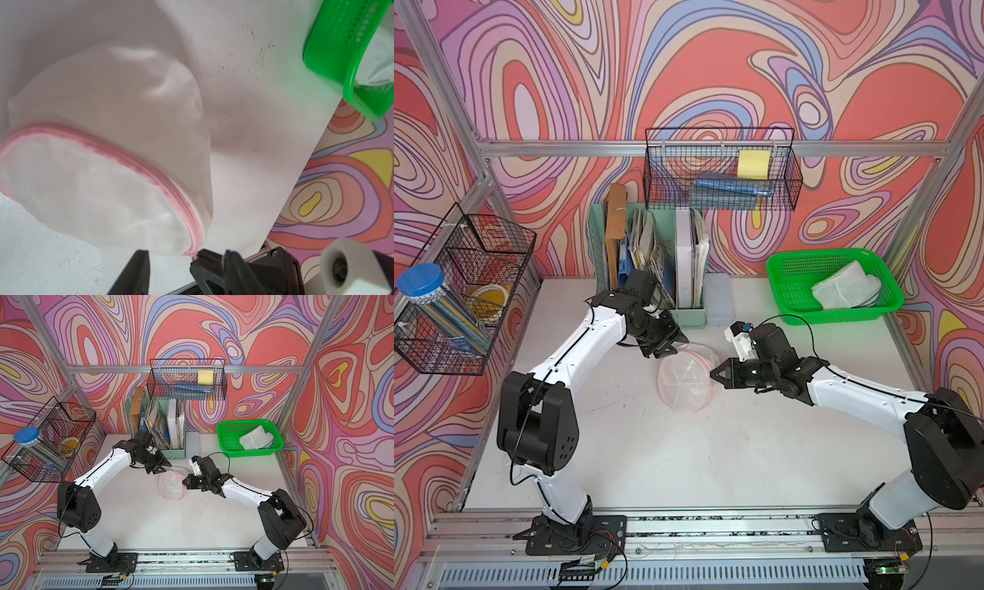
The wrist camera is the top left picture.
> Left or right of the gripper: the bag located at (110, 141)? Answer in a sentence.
In the photo, the bag located at (110, 141) is found to the left of the gripper.
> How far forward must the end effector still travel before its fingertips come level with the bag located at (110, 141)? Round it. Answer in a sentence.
Along where the gripper points, the separation between its tips and the bag located at (110, 141) is 2 inches.
